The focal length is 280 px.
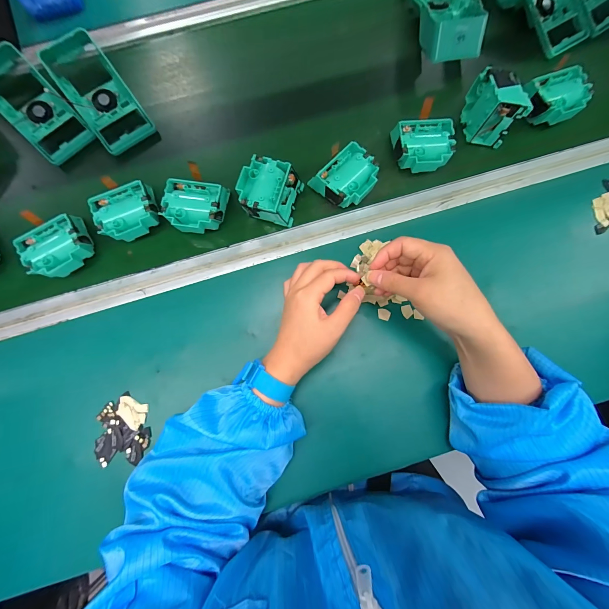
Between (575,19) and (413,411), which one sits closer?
(413,411)

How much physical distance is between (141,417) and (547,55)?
2.625ft

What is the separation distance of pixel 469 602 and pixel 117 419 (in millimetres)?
386

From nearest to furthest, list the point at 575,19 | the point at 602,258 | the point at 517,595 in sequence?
1. the point at 517,595
2. the point at 602,258
3. the point at 575,19

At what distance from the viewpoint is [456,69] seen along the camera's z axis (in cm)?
45.4

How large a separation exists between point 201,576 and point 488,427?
297 mm

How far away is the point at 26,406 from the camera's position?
42.1 centimetres

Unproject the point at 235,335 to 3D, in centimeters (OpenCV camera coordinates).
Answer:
(-9.2, 4.2, 37.8)

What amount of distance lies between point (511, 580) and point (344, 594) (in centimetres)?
12.2

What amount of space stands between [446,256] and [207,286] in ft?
0.966

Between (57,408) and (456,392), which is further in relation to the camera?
(57,408)

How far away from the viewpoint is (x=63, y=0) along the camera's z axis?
47.3 cm

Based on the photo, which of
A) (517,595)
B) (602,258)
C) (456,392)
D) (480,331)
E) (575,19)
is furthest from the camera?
(575,19)

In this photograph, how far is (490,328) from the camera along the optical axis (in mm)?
272

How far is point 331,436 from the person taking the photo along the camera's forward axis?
37.3 centimetres

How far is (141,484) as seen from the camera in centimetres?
28.0

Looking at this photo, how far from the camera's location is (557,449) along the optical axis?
27.4 cm

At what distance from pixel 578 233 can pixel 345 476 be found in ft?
1.551

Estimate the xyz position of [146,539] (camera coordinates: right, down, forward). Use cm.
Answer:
(-13.5, 20.0, 24.0)

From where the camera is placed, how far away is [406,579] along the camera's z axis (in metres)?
0.213

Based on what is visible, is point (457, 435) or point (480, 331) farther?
point (457, 435)

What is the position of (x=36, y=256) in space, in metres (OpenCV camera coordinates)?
(-0.349, -0.063, 0.367)

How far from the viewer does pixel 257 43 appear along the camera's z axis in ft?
1.650
